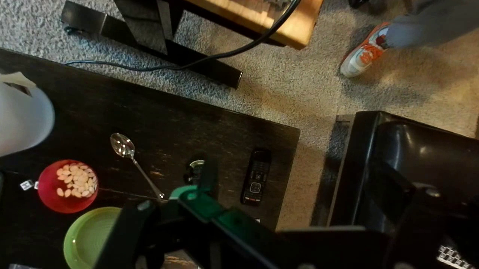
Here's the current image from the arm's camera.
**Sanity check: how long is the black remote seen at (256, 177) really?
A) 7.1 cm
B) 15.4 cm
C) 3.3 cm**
B) 15.4 cm

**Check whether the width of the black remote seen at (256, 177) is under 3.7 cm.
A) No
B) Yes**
A) No

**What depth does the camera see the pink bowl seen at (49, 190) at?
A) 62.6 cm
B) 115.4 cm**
A) 62.6 cm

